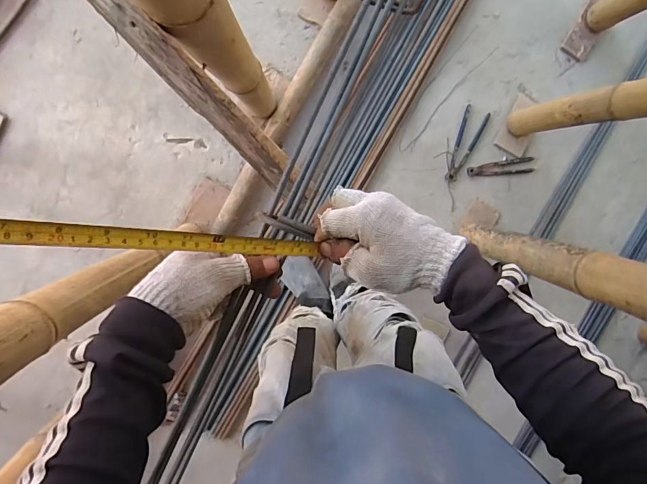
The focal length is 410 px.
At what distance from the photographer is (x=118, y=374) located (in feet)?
1.086

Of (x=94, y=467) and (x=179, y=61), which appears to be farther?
(x=179, y=61)

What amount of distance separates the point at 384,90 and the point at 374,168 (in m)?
0.238

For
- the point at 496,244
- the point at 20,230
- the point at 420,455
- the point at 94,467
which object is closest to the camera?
the point at 20,230

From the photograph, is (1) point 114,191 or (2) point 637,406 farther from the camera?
(1) point 114,191

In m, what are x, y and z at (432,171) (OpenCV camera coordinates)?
(0.358, -0.230, 1.305)

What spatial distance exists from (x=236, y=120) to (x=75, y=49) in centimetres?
112.0

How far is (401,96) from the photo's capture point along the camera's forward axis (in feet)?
4.127

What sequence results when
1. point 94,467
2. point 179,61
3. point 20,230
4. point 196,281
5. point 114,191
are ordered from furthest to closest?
point 114,191, point 179,61, point 196,281, point 94,467, point 20,230

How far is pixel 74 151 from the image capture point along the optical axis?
1327 millimetres

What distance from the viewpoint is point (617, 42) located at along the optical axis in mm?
1169

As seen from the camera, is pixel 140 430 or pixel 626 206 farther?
pixel 626 206

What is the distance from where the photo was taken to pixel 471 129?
127.7cm

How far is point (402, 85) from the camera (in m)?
1.252

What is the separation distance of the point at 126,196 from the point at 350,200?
1.138m

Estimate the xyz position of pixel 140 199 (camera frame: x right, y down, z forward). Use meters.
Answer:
(-0.556, -0.133, 1.334)

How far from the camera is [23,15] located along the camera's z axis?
1.249m

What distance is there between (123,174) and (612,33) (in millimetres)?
1557

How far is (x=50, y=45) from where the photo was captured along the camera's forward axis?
1.267m

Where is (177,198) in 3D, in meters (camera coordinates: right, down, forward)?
(-0.446, -0.138, 1.333)

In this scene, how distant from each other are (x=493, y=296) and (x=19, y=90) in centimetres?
148.9

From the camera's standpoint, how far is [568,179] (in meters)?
1.281

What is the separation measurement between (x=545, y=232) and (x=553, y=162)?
0.769 feet
